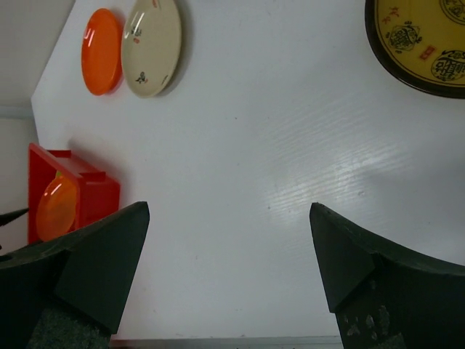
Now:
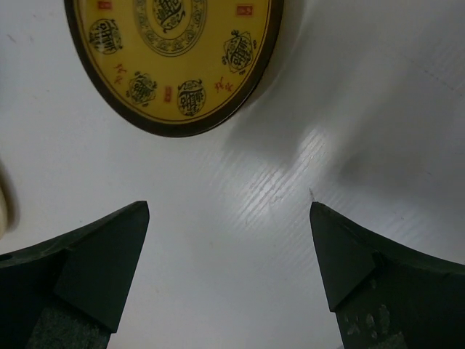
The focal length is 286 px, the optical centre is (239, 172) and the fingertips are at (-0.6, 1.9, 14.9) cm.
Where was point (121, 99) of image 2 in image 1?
[380, 36]
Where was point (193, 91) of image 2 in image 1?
[457, 61]
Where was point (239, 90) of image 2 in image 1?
out of view
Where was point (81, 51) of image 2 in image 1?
out of view
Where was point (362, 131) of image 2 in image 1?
out of view
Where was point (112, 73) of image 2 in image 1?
[385, 12]
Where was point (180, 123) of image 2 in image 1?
[427, 81]
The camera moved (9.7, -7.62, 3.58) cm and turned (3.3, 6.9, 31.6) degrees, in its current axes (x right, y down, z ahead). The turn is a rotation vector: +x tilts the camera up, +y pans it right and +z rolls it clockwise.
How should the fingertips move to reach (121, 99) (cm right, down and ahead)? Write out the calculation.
In image 1: (380, 36)
Lens distortion: small
Corrected for the turn = (380, 36) rotated by (-3.3, -6.9, -31.6) degrees = (257, 18)
Parallax in x = 257 − 121 = 136 px
Pixels from centre = 257 − 239 = 18 px
Depth = (focal length × move right − pixels from centre × move ahead) / parallax = (286 × 9.7 − 18 × 3.58) / 136 = (2774.2 − 64.44) / 136 = 2709.76 / 136 = 19.9 cm
Right of the camera = (x − centre x) × depth / focal length = (121 − 239) × 19.9 / 286 = -8.2 cm
Down from the camera = (y − centre y) × depth / focal length = (99 − 172) × 19.9 / 286 = -5.1 cm
From the fingertips = (right, down, depth) − fingertips = (-8.2, -5.1, 19.9) − (-0.6, 1.9, 14.9) = (-7.6, -7.0, 5.0) cm
If I closed now, would that point be between the fingertips? no
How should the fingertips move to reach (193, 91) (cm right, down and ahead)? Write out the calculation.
In image 1: (457, 61)
Lens distortion: small
Corrected for the turn = (457, 61) rotated by (-3.3, -6.9, -31.6) degrees = (328, 6)
Parallax in x = 328 − 193 = 135 px
Pixels from centre = 328 − 239 = 89 px
Depth = (focal length × move right − pixels from centre × move ahead) / parallax = (286 × 9.7 − 89 × 3.58) / 135 = (2774.2 − 318.62) / 135 = 2455.58 / 135 = 18.2 cm
Right of the camera = (x − centre x) × depth / focal length = (193 − 239) × 18.2 / 286 = -2.9 cm
Down from the camera = (y − centre y) × depth / focal length = (91 − 172) × 18.2 / 286 = -5.2 cm
From the fingertips = (right, down, depth) − fingertips = (-2.9, -5.2, 18.2) − (-0.6, 1.9, 14.9) = (-2.3, -7.1, 3.3) cm
If I closed now, would that point be between the fingertips? no
